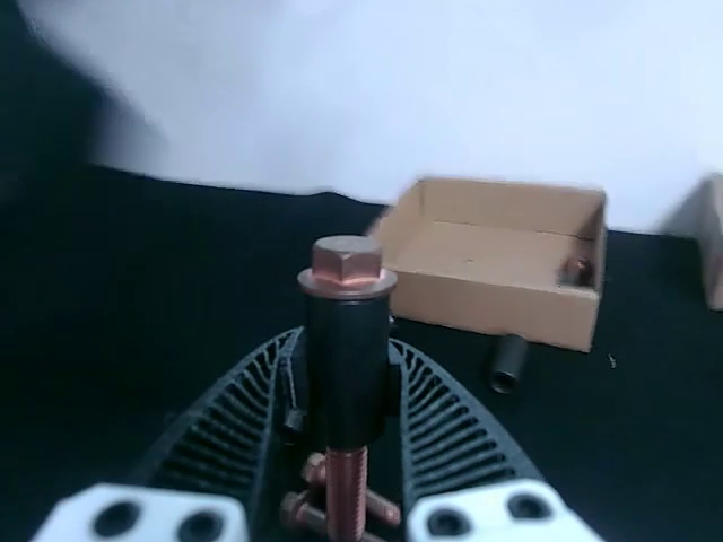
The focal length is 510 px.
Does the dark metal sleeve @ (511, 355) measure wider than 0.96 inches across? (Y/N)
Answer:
N
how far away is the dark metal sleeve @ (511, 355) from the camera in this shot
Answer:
8.9 inches
